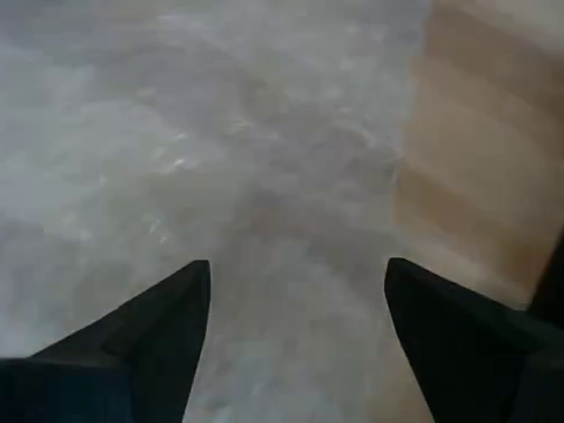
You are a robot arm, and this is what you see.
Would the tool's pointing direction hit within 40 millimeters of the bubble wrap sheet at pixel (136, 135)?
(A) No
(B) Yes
A
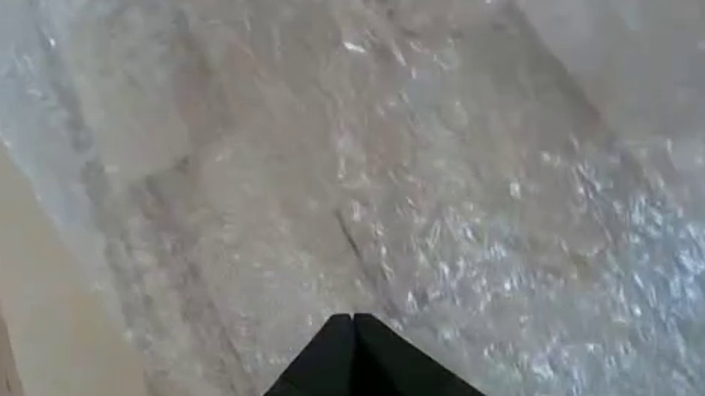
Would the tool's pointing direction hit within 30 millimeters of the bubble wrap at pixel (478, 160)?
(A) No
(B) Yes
A
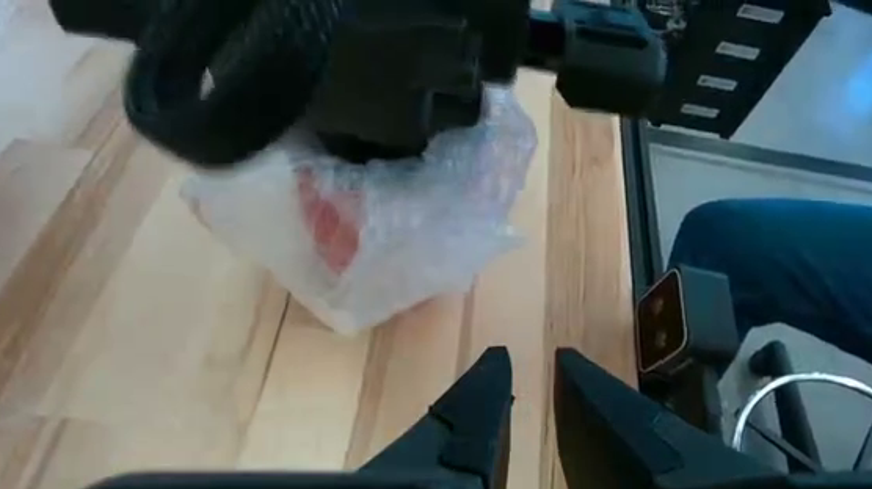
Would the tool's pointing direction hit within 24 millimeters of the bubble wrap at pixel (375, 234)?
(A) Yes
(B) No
B
